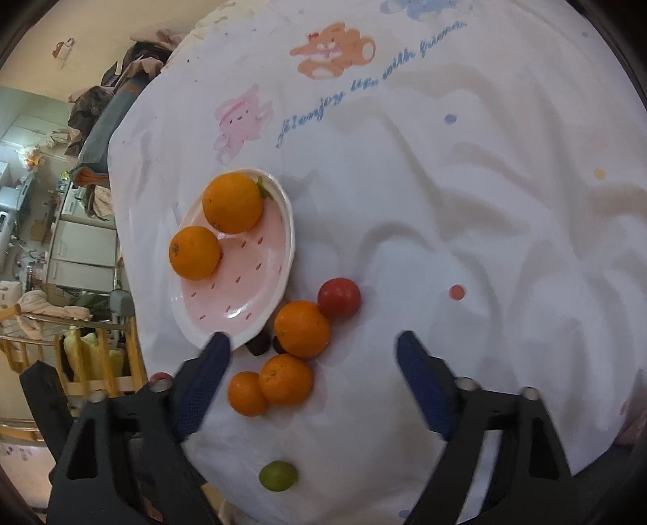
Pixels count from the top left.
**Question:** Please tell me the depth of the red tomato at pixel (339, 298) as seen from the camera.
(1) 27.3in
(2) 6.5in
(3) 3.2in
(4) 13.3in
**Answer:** 2

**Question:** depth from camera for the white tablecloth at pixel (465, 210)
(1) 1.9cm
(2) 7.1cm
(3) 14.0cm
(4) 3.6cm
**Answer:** 3

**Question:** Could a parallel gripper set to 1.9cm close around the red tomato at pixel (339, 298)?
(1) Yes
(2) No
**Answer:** 2

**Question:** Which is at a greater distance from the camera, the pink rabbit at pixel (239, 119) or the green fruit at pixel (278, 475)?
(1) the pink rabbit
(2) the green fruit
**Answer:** 1

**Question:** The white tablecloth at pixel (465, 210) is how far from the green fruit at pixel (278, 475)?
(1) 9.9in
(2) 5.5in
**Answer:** 1

